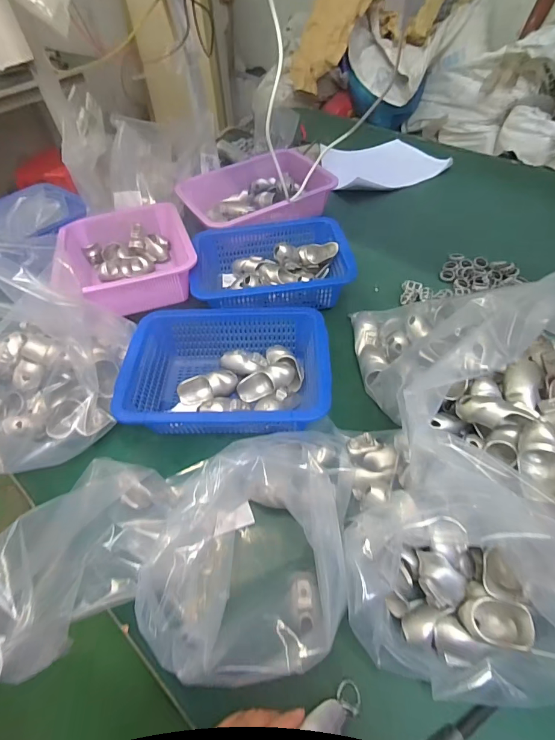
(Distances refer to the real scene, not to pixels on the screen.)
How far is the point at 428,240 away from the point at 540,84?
3.451 feet

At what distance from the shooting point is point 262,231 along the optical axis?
2.365 ft

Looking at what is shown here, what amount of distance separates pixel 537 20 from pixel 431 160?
3.407 feet

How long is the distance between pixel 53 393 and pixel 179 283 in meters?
0.24

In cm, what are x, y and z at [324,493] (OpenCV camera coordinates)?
(4.5, 11.7, 37.2)

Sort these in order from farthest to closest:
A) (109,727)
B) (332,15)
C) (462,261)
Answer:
(332,15)
(109,727)
(462,261)

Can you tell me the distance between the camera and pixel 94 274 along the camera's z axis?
0.75 metres

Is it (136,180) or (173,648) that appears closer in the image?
(173,648)

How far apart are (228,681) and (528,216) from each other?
0.91 meters

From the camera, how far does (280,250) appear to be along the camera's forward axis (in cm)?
64.0

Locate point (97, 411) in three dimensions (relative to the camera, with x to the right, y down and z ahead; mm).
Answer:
(-227, 53, 496)

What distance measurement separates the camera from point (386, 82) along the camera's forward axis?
142.9 cm

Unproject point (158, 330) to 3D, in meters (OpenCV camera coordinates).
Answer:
(-0.171, -0.057, 0.563)

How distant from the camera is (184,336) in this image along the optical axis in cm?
59.4

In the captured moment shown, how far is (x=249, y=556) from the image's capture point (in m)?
0.43

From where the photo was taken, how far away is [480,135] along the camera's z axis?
4.815 feet

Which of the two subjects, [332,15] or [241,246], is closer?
[241,246]

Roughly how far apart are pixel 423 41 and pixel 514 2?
377mm

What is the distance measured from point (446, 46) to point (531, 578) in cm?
178.7

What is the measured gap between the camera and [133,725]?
2.965 feet

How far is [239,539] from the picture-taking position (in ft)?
1.45

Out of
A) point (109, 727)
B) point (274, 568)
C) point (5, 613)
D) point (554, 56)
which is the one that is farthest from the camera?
point (554, 56)

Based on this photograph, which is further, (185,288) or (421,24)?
(421,24)
